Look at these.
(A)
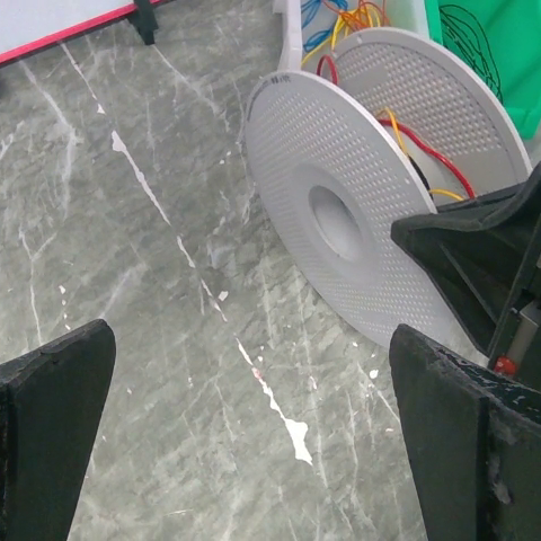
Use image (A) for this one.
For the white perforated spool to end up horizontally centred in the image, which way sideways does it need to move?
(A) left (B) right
(A)
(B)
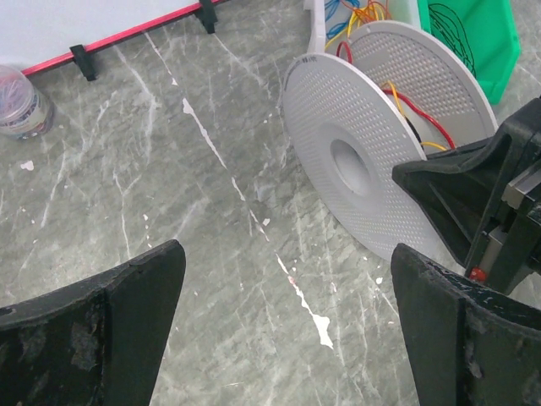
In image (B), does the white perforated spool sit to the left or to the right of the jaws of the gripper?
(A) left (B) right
(B)
